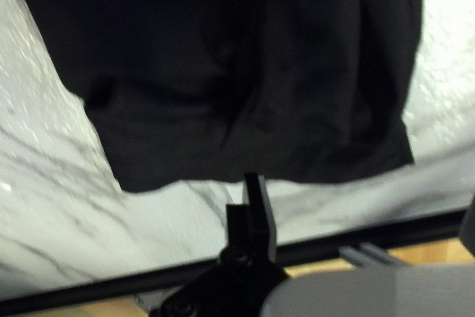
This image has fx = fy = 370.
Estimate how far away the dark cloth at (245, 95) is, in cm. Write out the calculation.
Physical span ≈ 20.1 cm
Opposite edges: (78, 95), (406, 95)
Apparent span = 406 - 78 = 328 px
Distance = focal length · physical span / apparent span = 370 · 20.1 / 328 = 22.7 cm
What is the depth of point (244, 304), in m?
0.107
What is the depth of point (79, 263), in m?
0.380
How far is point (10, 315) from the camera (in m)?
0.444
